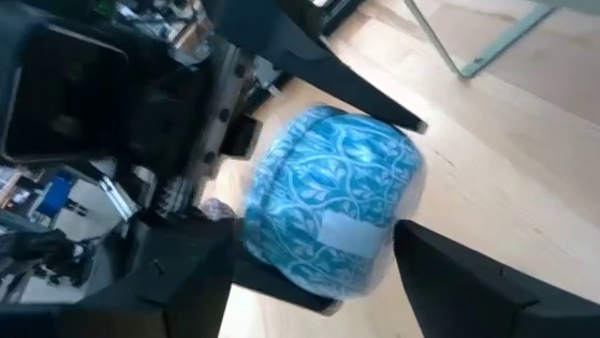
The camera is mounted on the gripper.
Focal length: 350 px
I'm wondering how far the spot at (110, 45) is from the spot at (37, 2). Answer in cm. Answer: 2.4 cm or so.
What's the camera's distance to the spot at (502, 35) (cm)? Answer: The depth is 30.7 cm.
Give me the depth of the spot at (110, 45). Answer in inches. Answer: Depth: 4.7 in.
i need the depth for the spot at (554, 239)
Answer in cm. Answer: About 19.6 cm.
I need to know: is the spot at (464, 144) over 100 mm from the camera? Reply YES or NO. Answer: YES
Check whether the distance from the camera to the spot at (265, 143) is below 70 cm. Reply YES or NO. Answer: YES
